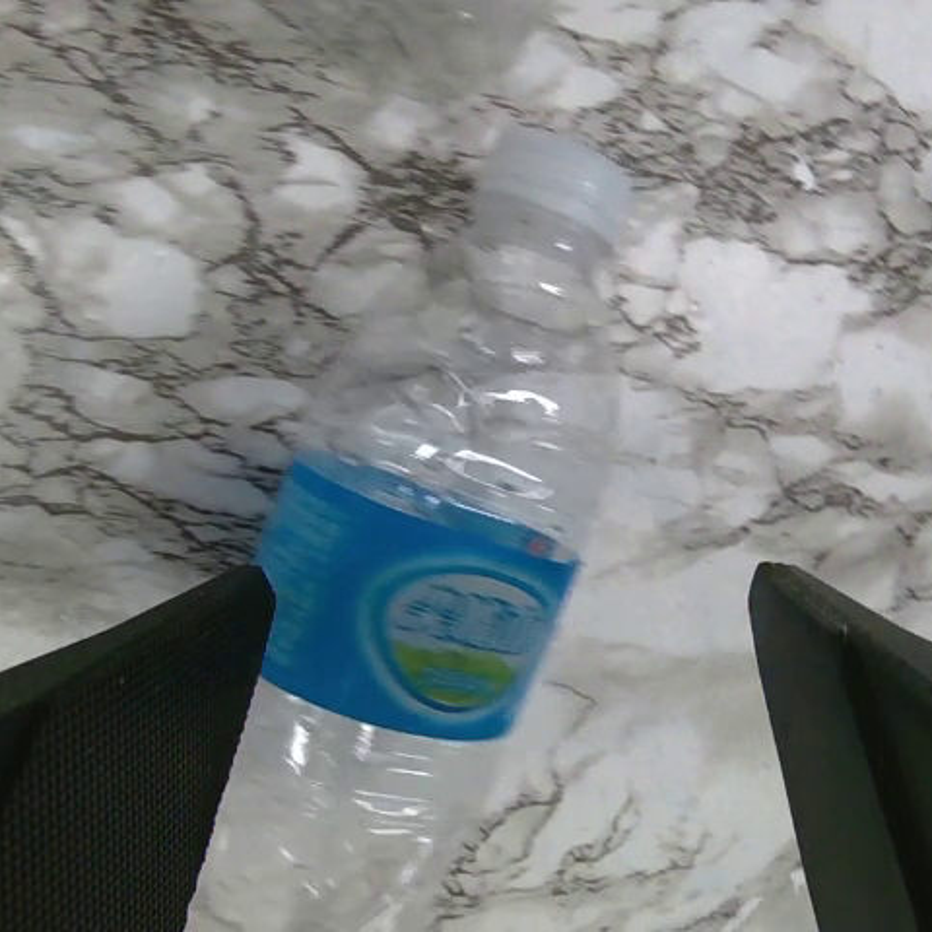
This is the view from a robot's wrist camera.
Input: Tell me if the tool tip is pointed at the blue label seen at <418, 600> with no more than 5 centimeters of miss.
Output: yes
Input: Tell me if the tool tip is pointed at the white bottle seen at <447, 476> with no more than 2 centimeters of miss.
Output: no
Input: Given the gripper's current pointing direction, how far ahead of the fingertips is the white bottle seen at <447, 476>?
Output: 0.054 meters
